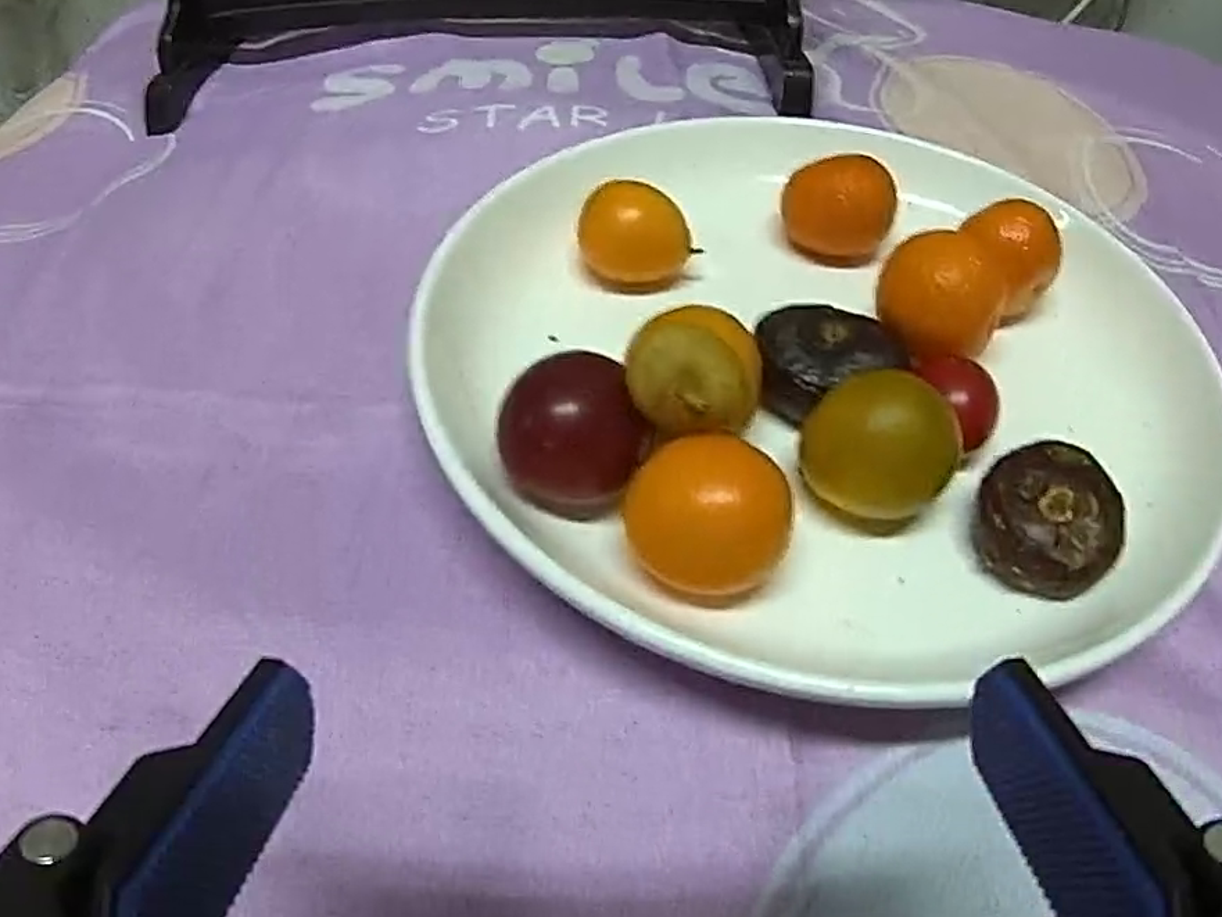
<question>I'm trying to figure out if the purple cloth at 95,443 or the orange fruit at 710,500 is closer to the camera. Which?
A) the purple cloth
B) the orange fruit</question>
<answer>B)</answer>
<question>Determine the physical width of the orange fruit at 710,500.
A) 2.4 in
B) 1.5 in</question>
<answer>B)</answer>
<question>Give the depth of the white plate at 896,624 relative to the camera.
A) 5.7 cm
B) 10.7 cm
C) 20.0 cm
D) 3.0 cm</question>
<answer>C)</answer>
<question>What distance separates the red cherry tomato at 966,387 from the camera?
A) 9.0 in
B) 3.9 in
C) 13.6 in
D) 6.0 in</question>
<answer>A)</answer>
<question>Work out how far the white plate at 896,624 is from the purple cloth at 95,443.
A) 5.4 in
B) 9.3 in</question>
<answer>B)</answer>
